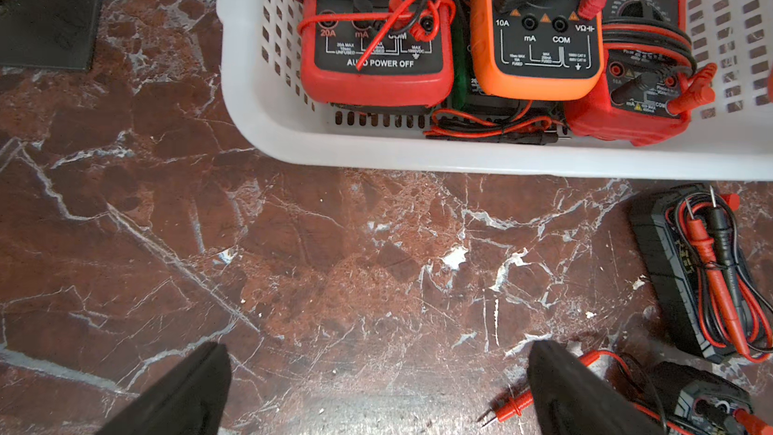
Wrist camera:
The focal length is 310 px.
L/R of the white perforated basket seen at (416, 156) w.r.t. gripper - Right.
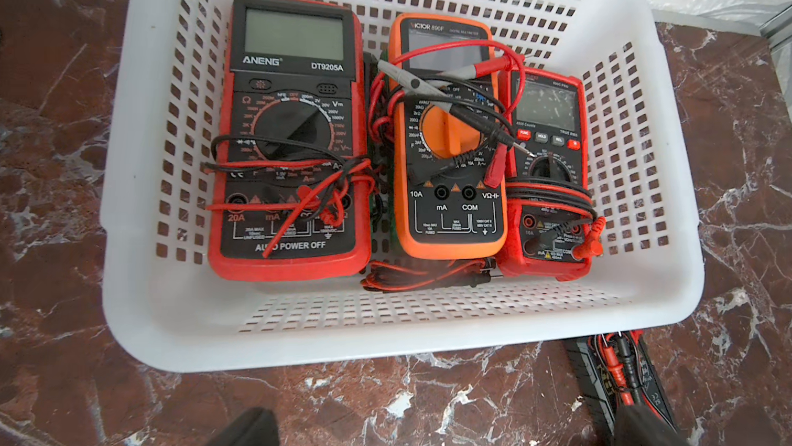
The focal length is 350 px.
L/R of the white perforated basket seen at (380, 341) w.r.t. gripper - Left.
